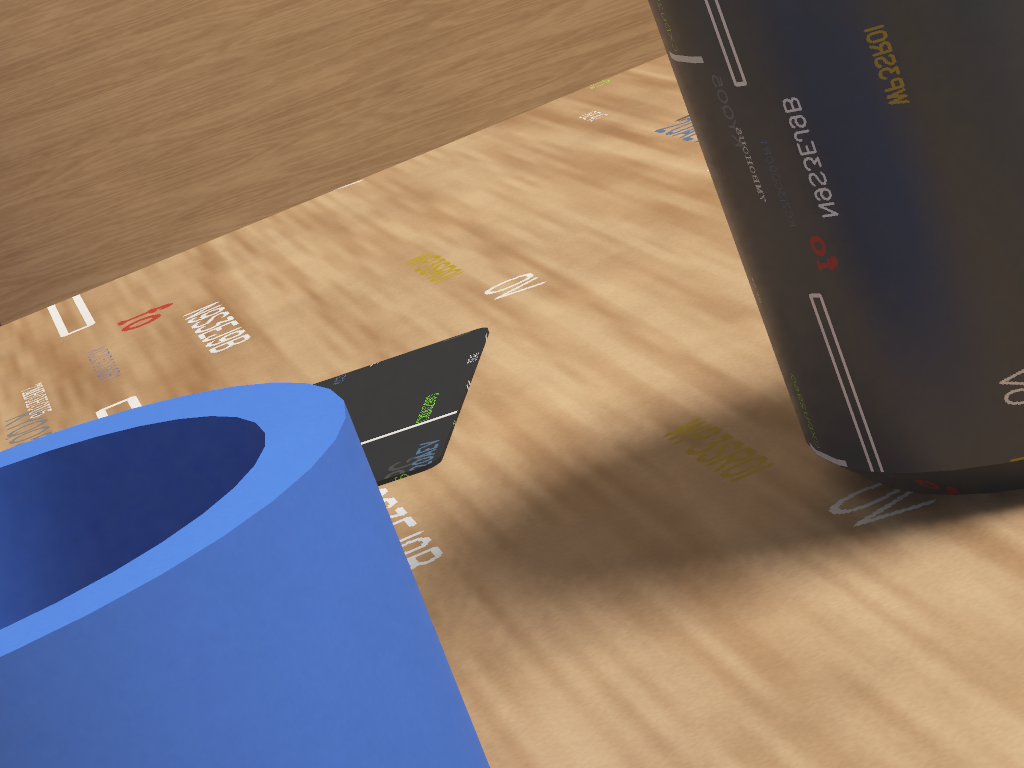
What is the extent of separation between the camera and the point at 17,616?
13.94 inches

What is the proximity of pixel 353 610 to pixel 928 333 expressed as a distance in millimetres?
90

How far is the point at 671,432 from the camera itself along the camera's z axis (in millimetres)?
437

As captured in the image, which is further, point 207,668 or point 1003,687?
point 1003,687

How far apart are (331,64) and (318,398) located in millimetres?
2428

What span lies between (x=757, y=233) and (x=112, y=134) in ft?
8.083

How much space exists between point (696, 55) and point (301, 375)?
22.7 centimetres

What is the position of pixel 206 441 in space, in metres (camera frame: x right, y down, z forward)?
(-0.036, 0.007, 0.337)

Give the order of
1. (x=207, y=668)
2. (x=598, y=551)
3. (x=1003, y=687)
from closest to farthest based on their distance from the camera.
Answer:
(x=207, y=668) < (x=1003, y=687) < (x=598, y=551)

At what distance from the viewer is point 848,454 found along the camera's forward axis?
14.50 inches

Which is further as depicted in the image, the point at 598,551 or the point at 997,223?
the point at 598,551

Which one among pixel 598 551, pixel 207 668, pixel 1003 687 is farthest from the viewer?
pixel 598 551

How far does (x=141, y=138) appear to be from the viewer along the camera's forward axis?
2778 millimetres

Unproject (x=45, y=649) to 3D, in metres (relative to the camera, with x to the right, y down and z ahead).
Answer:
(-0.044, 0.025, 0.270)

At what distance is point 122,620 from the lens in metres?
0.273

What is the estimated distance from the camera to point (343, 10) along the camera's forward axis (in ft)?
8.888

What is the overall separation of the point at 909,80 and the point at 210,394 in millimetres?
91

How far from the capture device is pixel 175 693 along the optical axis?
276mm

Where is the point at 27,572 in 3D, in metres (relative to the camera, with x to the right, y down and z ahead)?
(-0.060, 0.023, 0.353)

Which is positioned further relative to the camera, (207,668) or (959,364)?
(959,364)

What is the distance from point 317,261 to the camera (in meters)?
0.687

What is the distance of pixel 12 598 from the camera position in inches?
13.92
